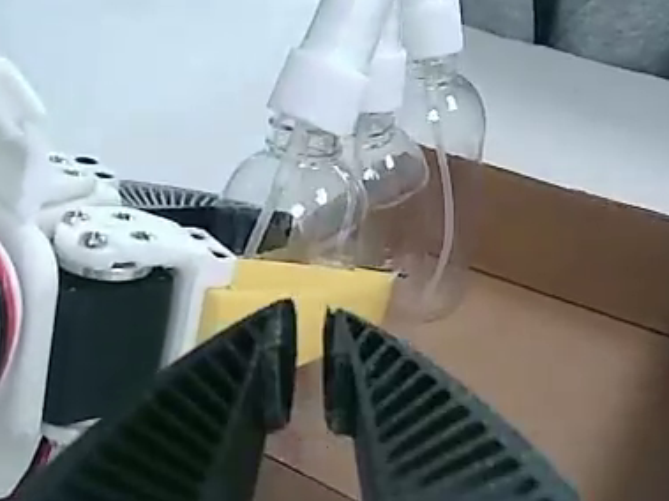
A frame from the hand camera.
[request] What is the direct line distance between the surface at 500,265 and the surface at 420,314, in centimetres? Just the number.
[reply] 5.3
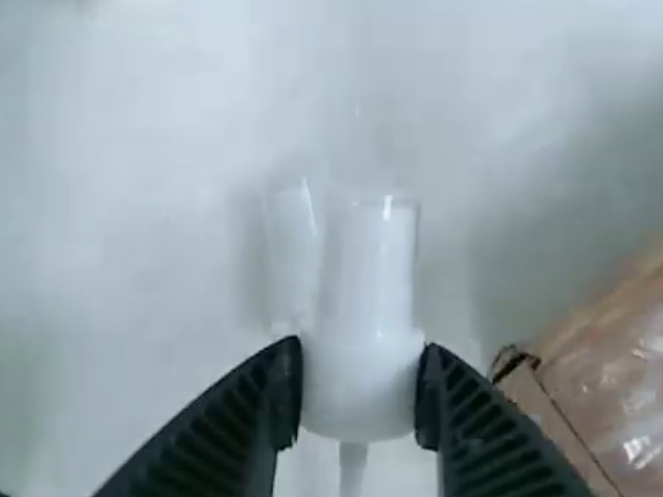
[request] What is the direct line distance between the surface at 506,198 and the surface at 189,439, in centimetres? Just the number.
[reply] 13.8
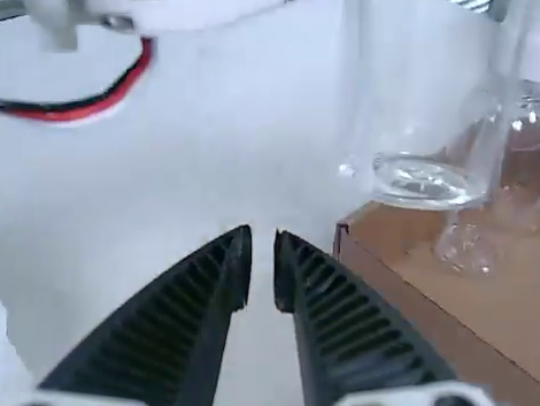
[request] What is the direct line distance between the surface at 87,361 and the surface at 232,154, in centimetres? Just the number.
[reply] 28.2
